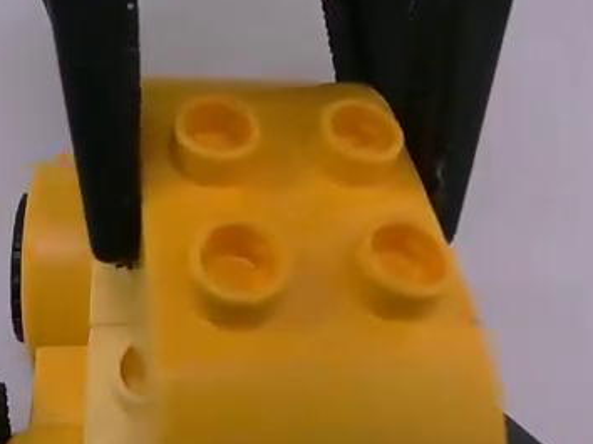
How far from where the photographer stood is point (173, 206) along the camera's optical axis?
7.0 centimetres

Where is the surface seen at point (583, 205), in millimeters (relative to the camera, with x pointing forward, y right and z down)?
(169, 69, -4)

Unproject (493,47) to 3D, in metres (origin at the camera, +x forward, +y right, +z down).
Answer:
(0.075, 0.022, -0.019)

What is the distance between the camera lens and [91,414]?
0.08m

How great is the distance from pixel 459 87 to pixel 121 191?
3.9 centimetres

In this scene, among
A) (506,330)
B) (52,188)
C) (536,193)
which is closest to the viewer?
(52,188)

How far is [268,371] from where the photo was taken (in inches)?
2.43

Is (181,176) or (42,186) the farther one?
(42,186)

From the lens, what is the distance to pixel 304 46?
0.18 meters

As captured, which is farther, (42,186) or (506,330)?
(506,330)

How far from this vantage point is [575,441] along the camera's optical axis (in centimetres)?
13.2

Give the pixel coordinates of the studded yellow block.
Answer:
(300, 287)

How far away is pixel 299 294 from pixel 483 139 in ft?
0.41

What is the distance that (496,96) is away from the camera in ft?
0.62

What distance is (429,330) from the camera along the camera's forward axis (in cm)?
6.5

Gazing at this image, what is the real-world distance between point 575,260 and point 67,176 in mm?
115

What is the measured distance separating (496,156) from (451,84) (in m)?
0.10

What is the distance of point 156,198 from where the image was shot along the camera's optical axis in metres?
0.07
